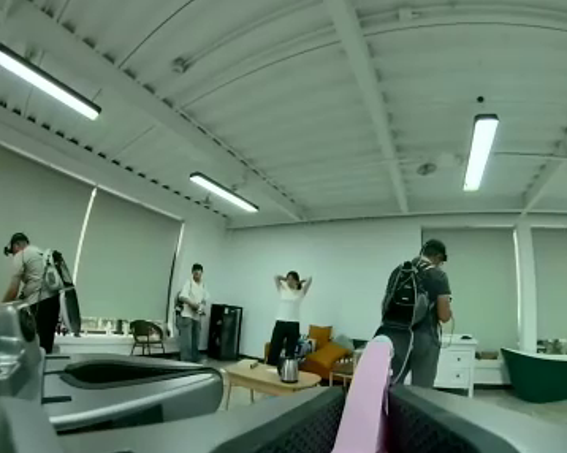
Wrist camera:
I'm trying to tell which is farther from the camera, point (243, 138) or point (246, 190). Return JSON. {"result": "point (246, 190)"}
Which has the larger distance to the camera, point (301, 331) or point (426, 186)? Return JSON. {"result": "point (301, 331)"}
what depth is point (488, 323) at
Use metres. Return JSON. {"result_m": 2.47}
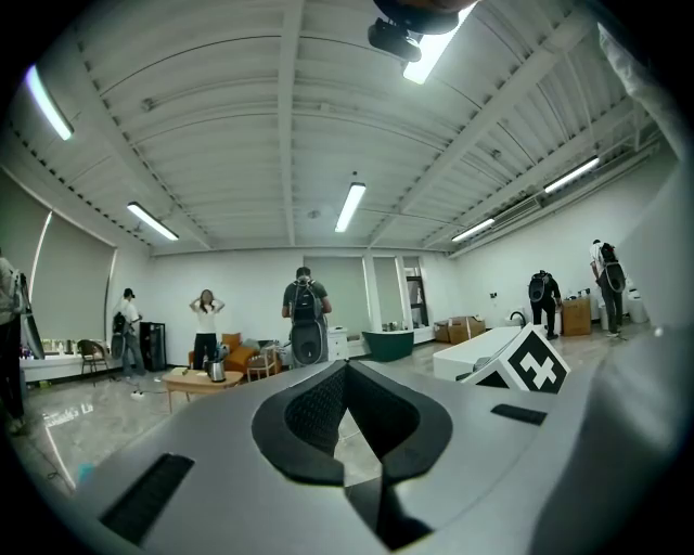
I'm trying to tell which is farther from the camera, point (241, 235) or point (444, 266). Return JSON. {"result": "point (444, 266)"}
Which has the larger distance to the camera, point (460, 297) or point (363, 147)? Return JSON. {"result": "point (460, 297)"}
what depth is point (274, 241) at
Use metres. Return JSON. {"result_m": 3.45}
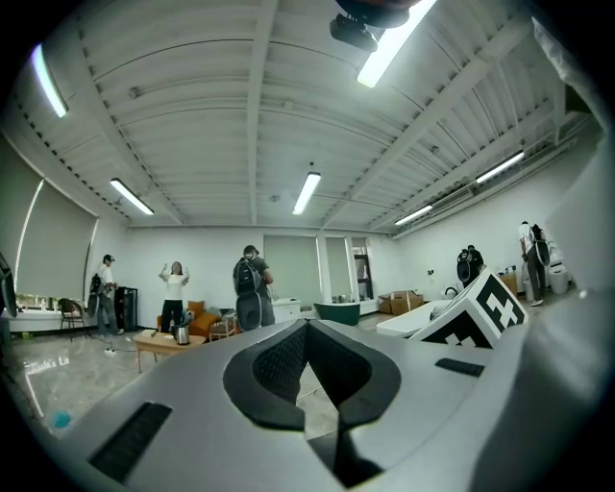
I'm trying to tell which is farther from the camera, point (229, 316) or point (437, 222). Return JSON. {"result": "point (437, 222)"}
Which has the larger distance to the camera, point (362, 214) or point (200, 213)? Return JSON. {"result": "point (362, 214)"}
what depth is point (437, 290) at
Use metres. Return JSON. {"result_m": 3.50}
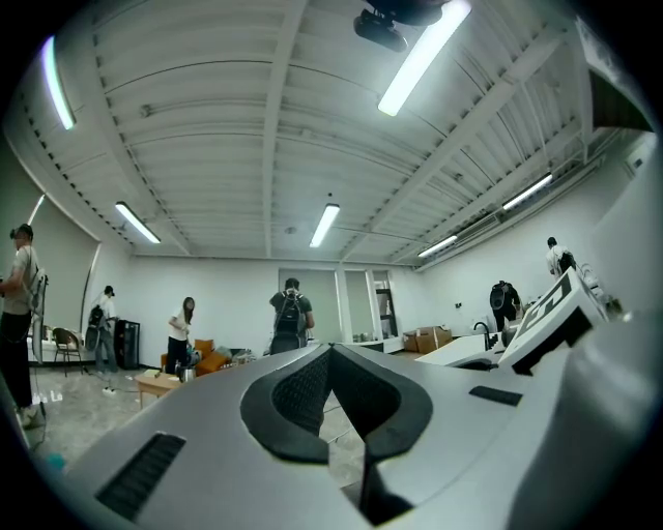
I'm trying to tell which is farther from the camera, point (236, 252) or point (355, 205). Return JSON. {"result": "point (236, 252)"}
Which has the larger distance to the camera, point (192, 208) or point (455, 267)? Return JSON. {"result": "point (455, 267)"}
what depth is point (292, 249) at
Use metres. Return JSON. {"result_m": 3.78}
